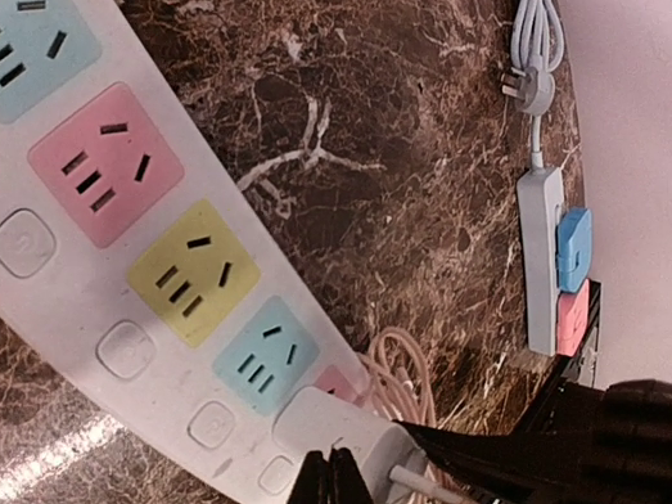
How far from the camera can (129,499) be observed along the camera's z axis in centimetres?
14.6

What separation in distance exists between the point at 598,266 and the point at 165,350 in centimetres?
63.5

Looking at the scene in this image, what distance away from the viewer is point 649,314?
547 millimetres

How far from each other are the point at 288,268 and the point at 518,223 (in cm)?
25.4

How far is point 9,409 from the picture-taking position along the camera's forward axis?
11.4 centimetres

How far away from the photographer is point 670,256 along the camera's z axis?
0.490m

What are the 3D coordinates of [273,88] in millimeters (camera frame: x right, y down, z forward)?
(-26, -67, 170)

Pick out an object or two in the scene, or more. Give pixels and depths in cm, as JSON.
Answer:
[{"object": "white plug", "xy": [343, 435], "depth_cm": 13.8}]

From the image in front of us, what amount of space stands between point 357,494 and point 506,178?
293 millimetres

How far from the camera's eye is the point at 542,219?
32.2 cm

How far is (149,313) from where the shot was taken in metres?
0.118

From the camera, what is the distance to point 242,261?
5.39 inches

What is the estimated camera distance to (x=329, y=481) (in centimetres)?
8.5

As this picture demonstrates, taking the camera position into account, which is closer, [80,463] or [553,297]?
[80,463]

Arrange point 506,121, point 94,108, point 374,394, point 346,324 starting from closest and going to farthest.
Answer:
point 94,108 < point 374,394 < point 346,324 < point 506,121

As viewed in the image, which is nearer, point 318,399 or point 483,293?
point 318,399

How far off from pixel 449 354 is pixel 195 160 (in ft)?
0.743

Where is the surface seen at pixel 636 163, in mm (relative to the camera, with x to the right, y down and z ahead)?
(390, -109, 471)
